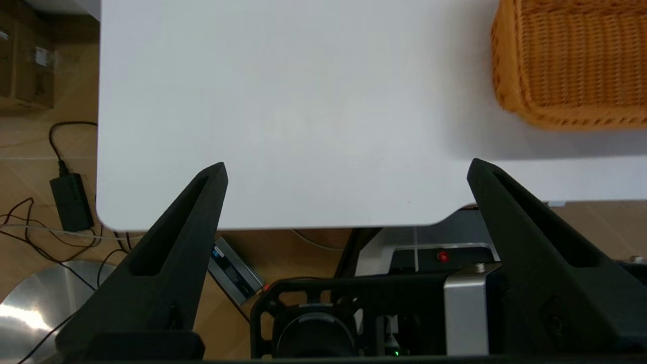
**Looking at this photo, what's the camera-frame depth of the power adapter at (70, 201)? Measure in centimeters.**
105.1 centimeters, roughly.

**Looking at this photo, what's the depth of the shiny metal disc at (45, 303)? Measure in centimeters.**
102.7 centimeters, roughly.

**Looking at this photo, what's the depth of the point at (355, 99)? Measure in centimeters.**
40.2 centimeters, roughly.

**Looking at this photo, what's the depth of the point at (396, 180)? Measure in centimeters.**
40.0 centimeters, roughly.

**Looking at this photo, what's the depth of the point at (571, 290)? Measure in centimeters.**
7.2 centimeters, roughly.

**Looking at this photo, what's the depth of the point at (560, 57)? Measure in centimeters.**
40.7 centimeters, roughly.

